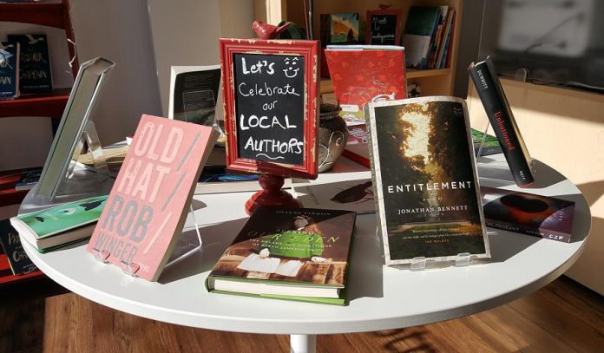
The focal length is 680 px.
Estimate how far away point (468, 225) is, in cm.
85.0
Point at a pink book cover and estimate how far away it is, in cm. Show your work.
Position in the image: (151, 196)
Edges: (121, 267), (182, 121)
Size in the image = sqrt((182 - 121)^2 + (267 - 121)^2) = 158 px
Real size ≈ 19.7 cm
Depth = focal length * real size / size in the image = 680 * 19.7 / 158 = 84.8 cm
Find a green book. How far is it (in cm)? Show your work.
Position in the image: (289, 257)
Edges: (207, 277), (350, 243)
Size in the image = sqrt((350 - 207)^2 + (277 - 243)^2) = 147 px
Real size ≈ 17.6 cm
Depth = focal length * real size / size in the image = 680 * 17.6 / 147 = 81.4 cm
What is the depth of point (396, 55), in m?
1.265
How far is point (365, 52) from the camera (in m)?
1.290
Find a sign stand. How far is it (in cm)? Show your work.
Position in the image: (272, 113)
Edges: (266, 40), (279, 206)
Size in the image = sqrt((279 - 266)^2 + (206 - 40)^2) = 167 px
Real size ≈ 23.6 cm
Depth = focal length * real size / size in the image = 680 * 23.6 / 167 = 96.1 cm
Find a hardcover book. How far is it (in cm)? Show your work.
Position in the image: (426, 179)
Edges: (410, 100), (440, 259)
Size in the image = sqrt((440 - 410)^2 + (259 - 100)^2) = 162 px
Real size ≈ 20.4 cm
Depth = focal length * real size / size in the image = 680 * 20.4 / 162 = 85.6 cm
